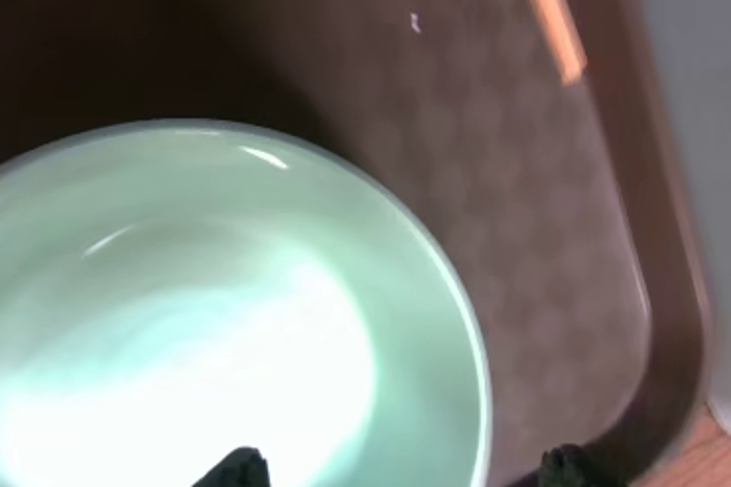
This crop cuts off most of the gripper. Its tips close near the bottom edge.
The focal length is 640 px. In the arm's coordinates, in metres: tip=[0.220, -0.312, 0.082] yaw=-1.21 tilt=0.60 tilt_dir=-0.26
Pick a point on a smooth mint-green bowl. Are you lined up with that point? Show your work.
Smooth mint-green bowl: at (140, 371)
Where the gripper would land if it went straight down: (293, 392)
Offset right in the image ≈ -0.036 m
Offset up in the image ≈ 0.007 m
Image right, in the arm's axes = (cos(yaw), sin(yaw)) = (cos(-1.21), sin(-1.21)) = (0.353, -0.936)
Image up, in the arm's axes = (-sin(yaw), cos(yaw)) = (0.936, 0.353)
Move = offset right × image right + offset up × image up = -0.036 × (0.353, -0.936) + 0.007 × (0.936, 0.353) = (-0.006, 0.036) m
New position = tip + move = (0.220, -0.312) + (-0.006, 0.036) = (0.214, -0.276) m
Distance to move = √((-0.006)² + 0.036²) = 0.036 m
Lined up (within 0.02 m)? 0.036 ≥ 0.02, so no
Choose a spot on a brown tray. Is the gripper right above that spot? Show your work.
Brown tray: at (416, 154)
Where the gripper would land if it went straight down: (293, 392)
Offset right in the image ≈ 0.038 m
Offset up in the image ≈ 0.065 m
Image right, in the arm's axes = (cos(yaw), sin(yaw)) = (cos(-1.21), sin(-1.21)) = (0.353, -0.936)
Image up, in the arm's axes = (-sin(yaw), cos(yaw)) = (0.936, 0.353)
Move = offset right × image right + offset up × image up = 0.038 × (0.353, -0.936) + 0.065 × (0.936, 0.353) = (0.074, -0.013) m
New position = tip + move = (0.220, -0.312) + (0.074, -0.013) = (0.294, -0.325) m
Distance to move = √(0.074² + (-0.013)²) = 0.075 m
Lined up (within 0.02 m)? 0.075 ≥ 0.02, so no
